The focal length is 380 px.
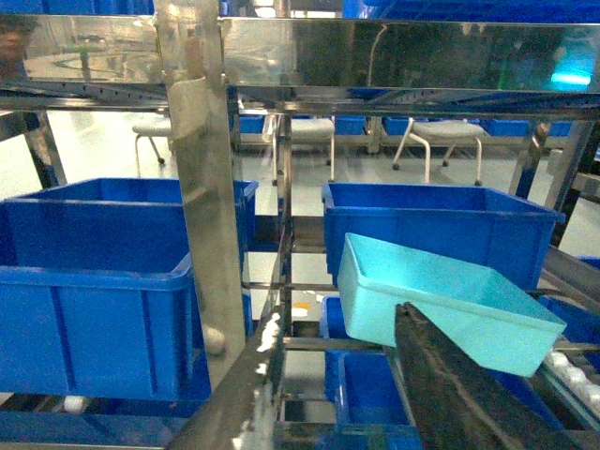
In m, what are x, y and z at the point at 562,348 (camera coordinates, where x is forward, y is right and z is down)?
(0.650, 0.443, 0.200)

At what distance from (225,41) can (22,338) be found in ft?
1.37

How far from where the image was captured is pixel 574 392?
514mm

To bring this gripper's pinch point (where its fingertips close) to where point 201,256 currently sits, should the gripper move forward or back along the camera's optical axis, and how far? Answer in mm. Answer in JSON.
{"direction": "forward", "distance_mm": 175}

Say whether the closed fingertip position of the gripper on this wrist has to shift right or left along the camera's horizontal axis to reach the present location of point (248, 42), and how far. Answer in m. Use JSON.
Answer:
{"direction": "left", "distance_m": 0.042}

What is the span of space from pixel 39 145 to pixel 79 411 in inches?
32.80

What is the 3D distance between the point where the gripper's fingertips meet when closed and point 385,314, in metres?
0.47

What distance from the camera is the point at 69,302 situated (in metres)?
0.41

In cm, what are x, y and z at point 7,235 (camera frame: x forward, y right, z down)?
(75.4, -60.1, 0.4)

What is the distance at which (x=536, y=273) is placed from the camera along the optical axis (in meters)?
0.80

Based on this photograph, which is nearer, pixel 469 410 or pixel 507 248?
pixel 469 410

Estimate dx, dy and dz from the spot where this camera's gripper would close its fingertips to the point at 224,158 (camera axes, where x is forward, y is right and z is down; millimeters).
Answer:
(142, -62, -71)

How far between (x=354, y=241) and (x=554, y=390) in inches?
15.96

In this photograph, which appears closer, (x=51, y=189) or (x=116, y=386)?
(x=116, y=386)

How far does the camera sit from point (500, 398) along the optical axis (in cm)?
6.5

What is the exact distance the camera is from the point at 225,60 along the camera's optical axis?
0.22 metres

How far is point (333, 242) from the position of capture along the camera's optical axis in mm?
792

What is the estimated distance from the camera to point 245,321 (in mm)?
311

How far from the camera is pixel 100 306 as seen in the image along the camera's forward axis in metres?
0.41

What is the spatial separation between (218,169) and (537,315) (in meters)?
0.60

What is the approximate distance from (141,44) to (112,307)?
0.29 m

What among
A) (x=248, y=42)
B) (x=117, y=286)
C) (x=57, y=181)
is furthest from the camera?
(x=57, y=181)

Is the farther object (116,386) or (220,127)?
(116,386)

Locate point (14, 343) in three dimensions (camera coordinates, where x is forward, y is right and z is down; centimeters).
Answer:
(43.0, -33.5, 12.6)

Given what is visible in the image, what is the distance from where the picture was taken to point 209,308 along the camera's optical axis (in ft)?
0.98

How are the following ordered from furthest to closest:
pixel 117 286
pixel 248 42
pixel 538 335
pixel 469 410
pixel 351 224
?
pixel 351 224 → pixel 538 335 → pixel 117 286 → pixel 248 42 → pixel 469 410
